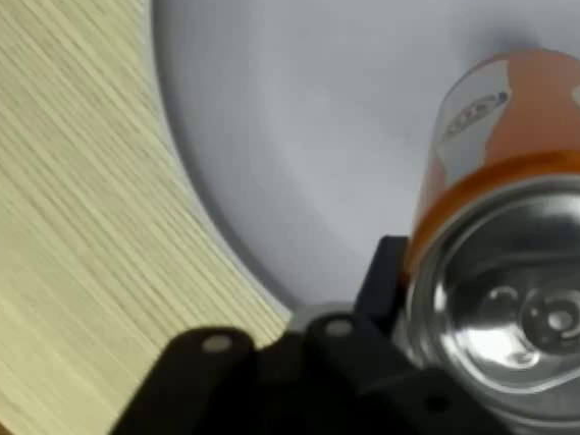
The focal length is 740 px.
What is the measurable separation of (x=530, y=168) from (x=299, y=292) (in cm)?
16.6

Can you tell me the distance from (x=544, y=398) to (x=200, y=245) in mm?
186

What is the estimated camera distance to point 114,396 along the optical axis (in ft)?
1.133

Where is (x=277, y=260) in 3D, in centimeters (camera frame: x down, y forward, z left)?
(1.6, 28.2, 0.4)

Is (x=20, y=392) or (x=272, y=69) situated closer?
(x=272, y=69)

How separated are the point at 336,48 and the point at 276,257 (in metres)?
0.082

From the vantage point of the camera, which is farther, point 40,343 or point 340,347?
point 40,343

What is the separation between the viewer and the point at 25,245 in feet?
1.054

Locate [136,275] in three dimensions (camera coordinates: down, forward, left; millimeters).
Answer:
(23, 315, 61)

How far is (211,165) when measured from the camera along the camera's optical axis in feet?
0.894

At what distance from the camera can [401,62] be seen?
246 millimetres

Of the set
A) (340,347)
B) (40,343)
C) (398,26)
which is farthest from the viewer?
(40,343)

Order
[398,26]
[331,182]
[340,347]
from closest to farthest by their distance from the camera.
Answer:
[340,347], [398,26], [331,182]

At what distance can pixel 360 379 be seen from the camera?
0.338 feet

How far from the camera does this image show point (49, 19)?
0.906 ft

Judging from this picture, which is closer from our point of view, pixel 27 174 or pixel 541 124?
pixel 541 124

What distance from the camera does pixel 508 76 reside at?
18.5 cm

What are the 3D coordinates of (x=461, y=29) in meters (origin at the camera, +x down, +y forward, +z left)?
(-0.062, 0.236, -0.056)

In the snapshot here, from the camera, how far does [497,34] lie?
0.767 ft

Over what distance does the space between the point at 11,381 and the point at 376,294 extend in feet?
0.862

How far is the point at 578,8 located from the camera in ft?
0.735

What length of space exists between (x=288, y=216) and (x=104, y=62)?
3.37 inches
